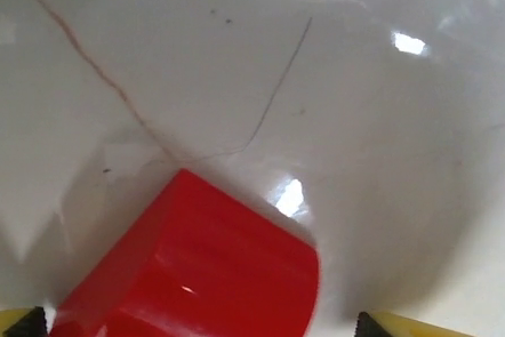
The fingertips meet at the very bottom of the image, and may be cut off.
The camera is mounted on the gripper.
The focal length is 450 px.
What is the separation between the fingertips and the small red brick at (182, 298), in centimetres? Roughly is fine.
About 3 cm
